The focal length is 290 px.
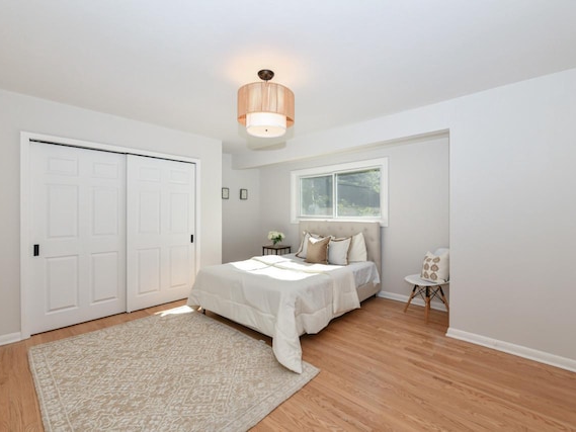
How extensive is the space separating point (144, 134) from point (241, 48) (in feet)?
7.69

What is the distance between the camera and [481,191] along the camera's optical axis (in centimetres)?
276

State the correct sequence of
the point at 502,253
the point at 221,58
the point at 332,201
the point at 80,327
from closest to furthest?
the point at 221,58, the point at 502,253, the point at 80,327, the point at 332,201

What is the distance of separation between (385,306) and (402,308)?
0.71ft

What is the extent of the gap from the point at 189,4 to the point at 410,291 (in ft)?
13.1

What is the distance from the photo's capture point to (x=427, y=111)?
314 centimetres

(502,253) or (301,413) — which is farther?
(502,253)

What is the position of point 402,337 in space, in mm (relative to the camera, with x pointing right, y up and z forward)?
(1165, -1234, 2938)

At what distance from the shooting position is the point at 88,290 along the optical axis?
135 inches

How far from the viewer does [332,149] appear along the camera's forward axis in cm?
409

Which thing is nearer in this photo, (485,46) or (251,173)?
(485,46)

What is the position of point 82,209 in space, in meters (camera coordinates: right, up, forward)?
(-2.34, 0.07, 3.38)

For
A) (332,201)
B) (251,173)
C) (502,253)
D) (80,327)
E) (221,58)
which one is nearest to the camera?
(221,58)

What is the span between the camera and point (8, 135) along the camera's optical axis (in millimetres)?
2911

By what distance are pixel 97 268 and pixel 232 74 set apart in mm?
2752

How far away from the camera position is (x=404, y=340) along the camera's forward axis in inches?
113

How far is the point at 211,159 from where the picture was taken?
4560 millimetres

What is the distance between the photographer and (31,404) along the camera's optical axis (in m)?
1.98

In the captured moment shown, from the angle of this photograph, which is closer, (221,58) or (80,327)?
(221,58)

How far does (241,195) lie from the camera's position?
5891 mm

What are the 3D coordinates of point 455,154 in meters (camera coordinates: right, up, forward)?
(1.70, 0.63, 2.92)

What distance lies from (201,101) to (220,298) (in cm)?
213

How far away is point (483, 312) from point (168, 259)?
3804mm
